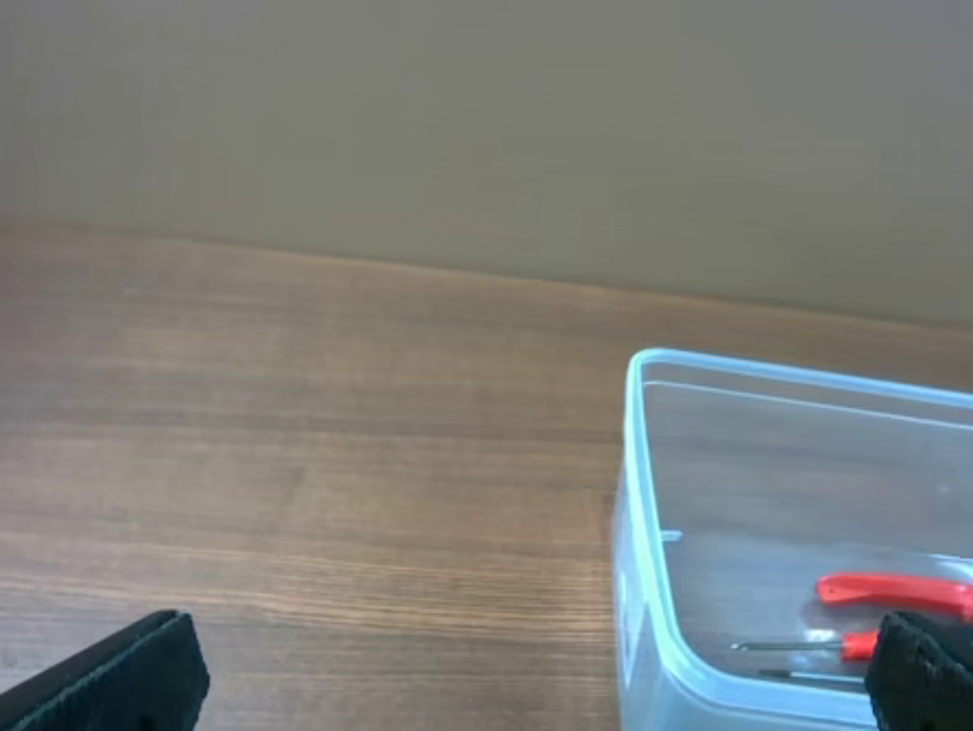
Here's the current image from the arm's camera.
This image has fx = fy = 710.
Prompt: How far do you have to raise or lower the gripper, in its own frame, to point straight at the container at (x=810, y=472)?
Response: 121 mm down

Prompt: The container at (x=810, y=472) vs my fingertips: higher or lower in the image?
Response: higher

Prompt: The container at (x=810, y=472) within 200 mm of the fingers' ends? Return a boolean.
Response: false

